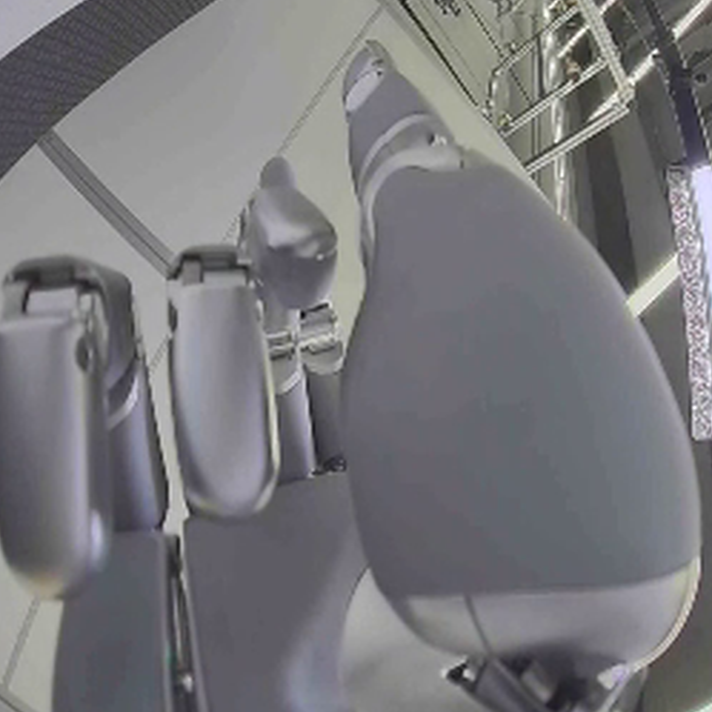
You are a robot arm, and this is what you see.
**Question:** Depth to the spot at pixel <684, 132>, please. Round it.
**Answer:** ~19 inches.

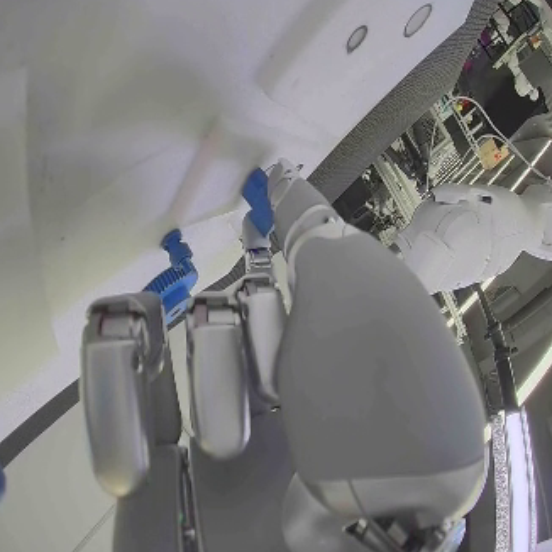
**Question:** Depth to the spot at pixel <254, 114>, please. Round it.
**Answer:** ~4 inches.

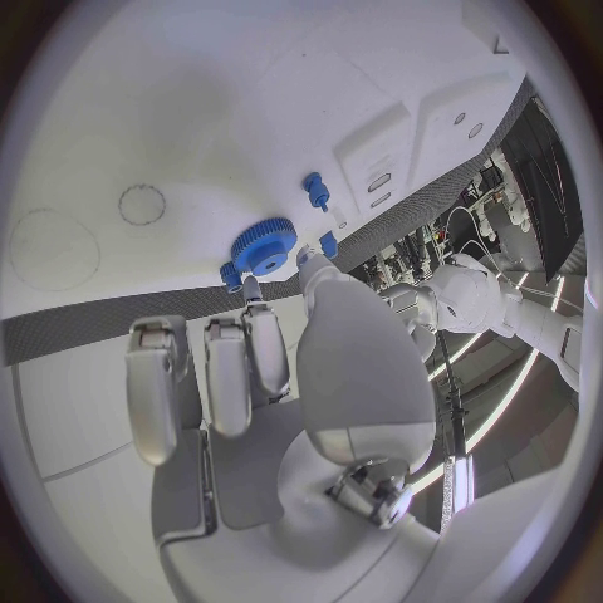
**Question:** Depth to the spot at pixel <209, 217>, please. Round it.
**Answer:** ~4 inches.

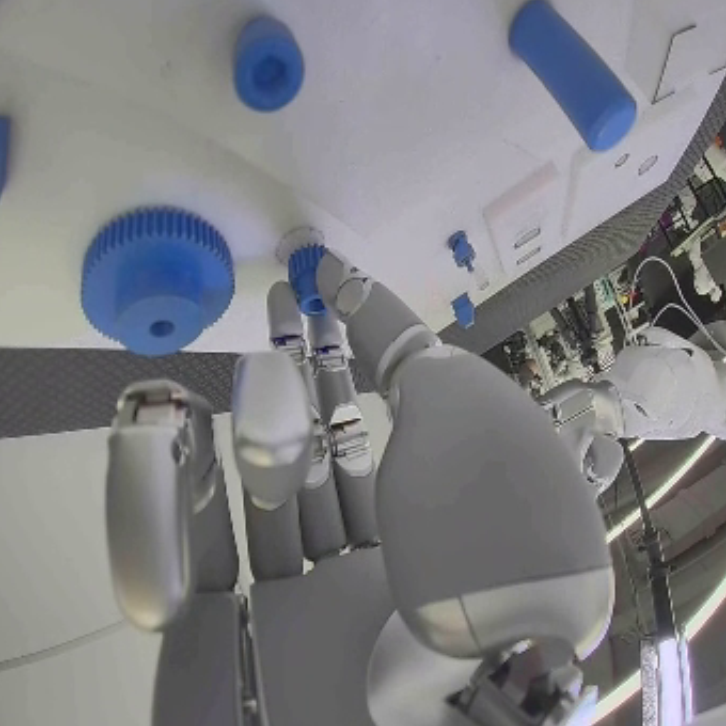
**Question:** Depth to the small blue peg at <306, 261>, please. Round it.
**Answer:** ~5 inches.

